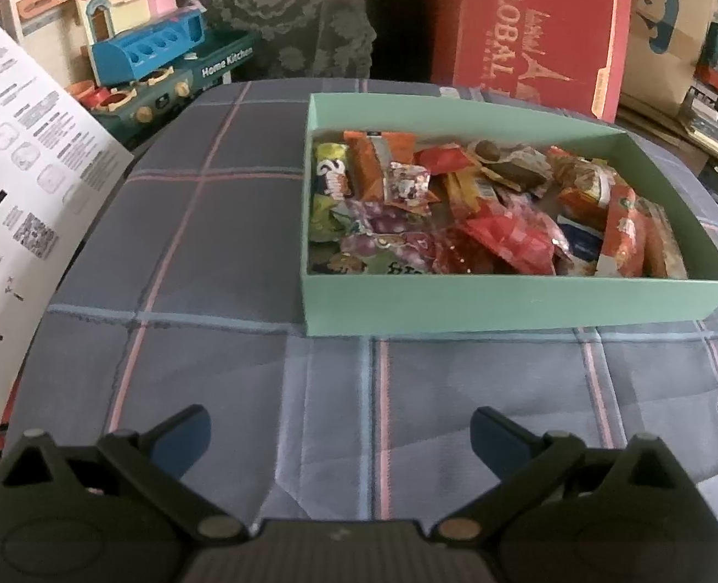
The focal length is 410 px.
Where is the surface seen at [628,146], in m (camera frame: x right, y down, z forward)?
(0.331, -0.180, 0.396)

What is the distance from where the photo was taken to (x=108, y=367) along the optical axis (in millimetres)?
233

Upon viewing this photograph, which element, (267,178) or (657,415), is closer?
(657,415)

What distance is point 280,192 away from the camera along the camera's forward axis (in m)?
0.353

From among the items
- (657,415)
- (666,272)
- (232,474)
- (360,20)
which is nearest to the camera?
(232,474)

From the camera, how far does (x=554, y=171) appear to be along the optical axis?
370mm

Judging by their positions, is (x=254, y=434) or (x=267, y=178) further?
(x=267, y=178)

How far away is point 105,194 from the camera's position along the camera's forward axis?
45.6 cm

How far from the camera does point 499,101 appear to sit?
524mm

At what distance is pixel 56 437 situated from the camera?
197mm

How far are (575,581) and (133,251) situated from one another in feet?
1.140

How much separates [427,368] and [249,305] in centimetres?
12.7

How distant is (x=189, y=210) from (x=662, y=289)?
39.7 cm

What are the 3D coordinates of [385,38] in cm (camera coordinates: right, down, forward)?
(6.7, -57.9, 80.4)

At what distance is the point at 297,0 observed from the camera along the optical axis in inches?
31.53

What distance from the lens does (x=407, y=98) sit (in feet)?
1.229

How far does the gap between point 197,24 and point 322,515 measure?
0.996 metres

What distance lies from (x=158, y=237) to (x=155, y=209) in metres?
0.042

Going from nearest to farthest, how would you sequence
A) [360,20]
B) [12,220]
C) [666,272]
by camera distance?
[666,272], [12,220], [360,20]

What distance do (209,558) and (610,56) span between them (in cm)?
80.6

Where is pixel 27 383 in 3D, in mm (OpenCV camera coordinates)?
(-237, 64, 215)

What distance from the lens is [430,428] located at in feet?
0.746

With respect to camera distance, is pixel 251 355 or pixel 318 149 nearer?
pixel 251 355
